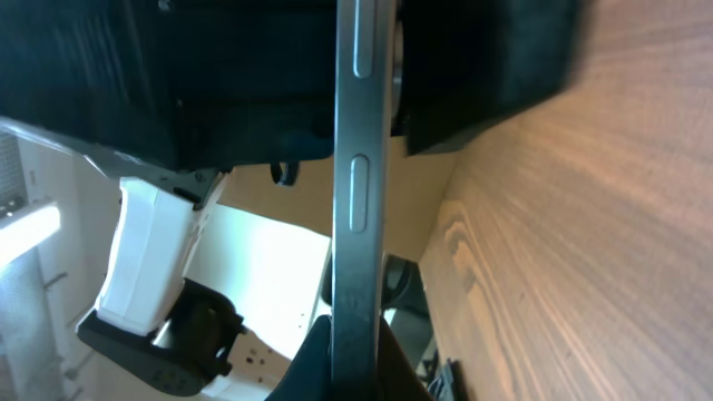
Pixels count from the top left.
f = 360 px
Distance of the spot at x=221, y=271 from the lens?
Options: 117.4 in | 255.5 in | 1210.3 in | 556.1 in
117.4 in
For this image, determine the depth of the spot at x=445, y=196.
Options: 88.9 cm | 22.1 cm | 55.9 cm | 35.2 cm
88.9 cm
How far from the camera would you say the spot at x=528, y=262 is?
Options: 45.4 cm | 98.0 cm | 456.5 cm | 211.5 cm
45.4 cm
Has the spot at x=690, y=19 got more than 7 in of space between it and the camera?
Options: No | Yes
Yes
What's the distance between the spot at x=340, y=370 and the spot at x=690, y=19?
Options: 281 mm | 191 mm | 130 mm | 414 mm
414 mm
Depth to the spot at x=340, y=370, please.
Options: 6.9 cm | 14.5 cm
6.9 cm
